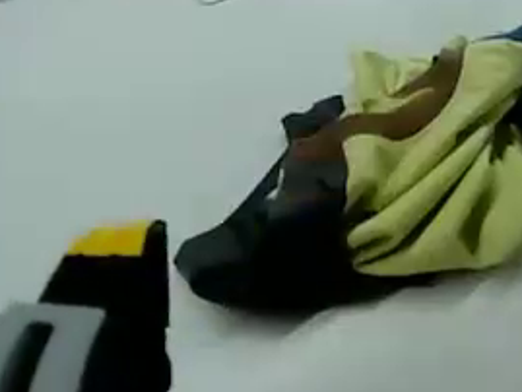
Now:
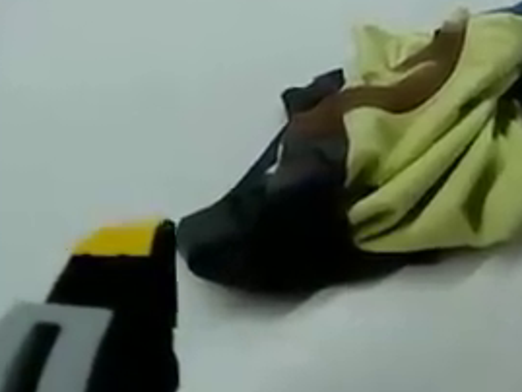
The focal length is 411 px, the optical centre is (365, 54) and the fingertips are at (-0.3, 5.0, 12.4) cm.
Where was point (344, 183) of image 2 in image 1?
[343, 208]
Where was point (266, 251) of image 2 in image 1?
[268, 274]
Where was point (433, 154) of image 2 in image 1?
[431, 179]
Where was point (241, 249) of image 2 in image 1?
[243, 272]
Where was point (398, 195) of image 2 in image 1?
[396, 219]
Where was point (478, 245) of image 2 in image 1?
[475, 268]
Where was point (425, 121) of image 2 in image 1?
[423, 147]
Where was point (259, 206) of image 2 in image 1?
[260, 230]
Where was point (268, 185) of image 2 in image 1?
[269, 210]
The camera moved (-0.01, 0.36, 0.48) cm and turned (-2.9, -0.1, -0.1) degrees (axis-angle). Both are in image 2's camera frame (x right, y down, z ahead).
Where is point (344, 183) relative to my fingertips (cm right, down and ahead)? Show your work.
In image 1: (343, 208)
Lens distortion: small
Without the rotation = (343, 208) rotated by (2.9, 0.1, 0.1) degrees = (344, 185)
Parallax in y = 185 - 183 = 2 px, too small to triangulate
Estimated depth ~ 17.9 cm
Right of the camera ~ -1.0 cm
Down from the camera ~ 5.8 cm
From the fingertips = (right, down, depth) - fingertips = (-1.0, 5.8, 17.9) - (-0.3, 5.0, 12.4) = (-0.7, 0.8, 5.5) cm
Between the fingers? no
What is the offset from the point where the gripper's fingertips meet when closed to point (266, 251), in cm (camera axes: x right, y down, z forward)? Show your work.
In image 1: (268, 274)
Lens distortion: too large to triangulate
Estimated depth ~ 17.1 cm
Right of the camera ~ -4.6 cm
Down from the camera ~ 9.1 cm
From the fingertips = (right, down, depth) - fingertips = (-4.6, 9.1, 17.1) - (-0.3, 5.0, 12.4) = (-4.3, 4.1, 4.7) cm
Between the fingers? no
